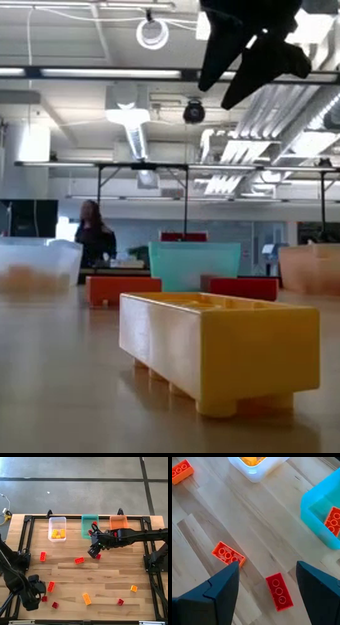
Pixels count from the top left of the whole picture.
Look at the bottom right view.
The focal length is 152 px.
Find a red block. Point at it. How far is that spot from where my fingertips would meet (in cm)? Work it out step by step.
Where the fingertips would meet: at (270, 567), depth: about 10.9 cm
Red block: at (279, 591), depth: about 28.4 cm
Forward = object depth - fingertip depth = 28.4 - 10.9 = 17.5 cm
Right of the fingertips: about 3.5 cm
Down from the fingertips: about 7.6 cm
Distance = sqrt(forward^2 + right^2 + down^2) = sqrt(17.5^2 + 3.5^2 + 7.6^2) = 19.4 cm
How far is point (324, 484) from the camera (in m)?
0.307
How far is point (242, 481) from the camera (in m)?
0.379
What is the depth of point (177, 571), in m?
0.333
